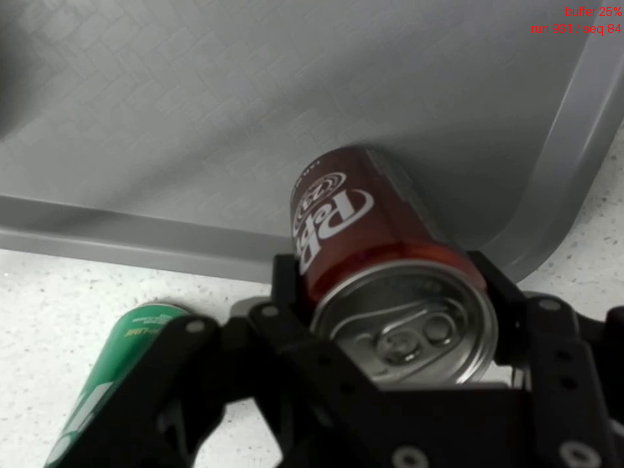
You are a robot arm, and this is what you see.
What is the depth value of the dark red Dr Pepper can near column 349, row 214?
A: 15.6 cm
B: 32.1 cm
A
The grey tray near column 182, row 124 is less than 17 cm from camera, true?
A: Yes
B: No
B
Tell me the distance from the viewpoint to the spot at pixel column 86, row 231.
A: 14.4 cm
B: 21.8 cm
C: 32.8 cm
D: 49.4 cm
B
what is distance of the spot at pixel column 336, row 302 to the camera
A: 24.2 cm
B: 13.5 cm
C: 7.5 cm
B
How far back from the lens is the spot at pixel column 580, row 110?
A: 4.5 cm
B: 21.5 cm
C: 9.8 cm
B
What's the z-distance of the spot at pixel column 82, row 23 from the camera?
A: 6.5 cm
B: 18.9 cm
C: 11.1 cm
B
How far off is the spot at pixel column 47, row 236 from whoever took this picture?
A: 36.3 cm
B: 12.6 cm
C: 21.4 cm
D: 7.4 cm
C
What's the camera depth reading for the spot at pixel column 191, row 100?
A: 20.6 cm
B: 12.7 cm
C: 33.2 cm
A
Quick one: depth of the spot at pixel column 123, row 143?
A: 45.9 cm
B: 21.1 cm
B
